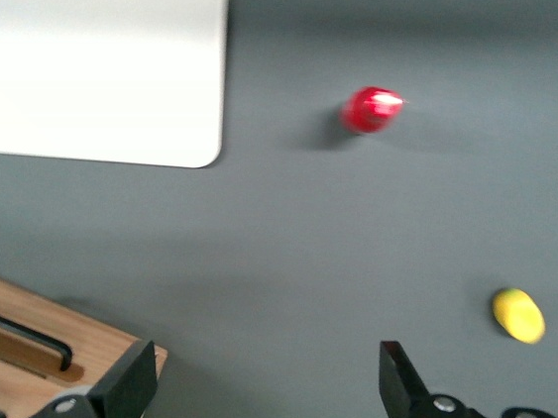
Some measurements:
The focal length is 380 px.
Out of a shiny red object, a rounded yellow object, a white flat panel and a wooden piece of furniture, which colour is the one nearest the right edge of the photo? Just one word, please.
Yellow

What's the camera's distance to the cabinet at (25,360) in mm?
around 492 millimeters

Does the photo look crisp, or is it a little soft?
It looks a little soft, with slightly blurred edges on the small objects.

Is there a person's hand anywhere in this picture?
No, there isn't.

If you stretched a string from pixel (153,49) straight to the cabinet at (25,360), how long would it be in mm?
around 455 millimeters

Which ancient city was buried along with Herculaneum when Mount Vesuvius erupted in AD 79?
The Roman city of Pompeii was buried in that eruption.

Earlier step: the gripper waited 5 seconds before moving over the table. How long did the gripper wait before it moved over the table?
It waited 5 seconds.

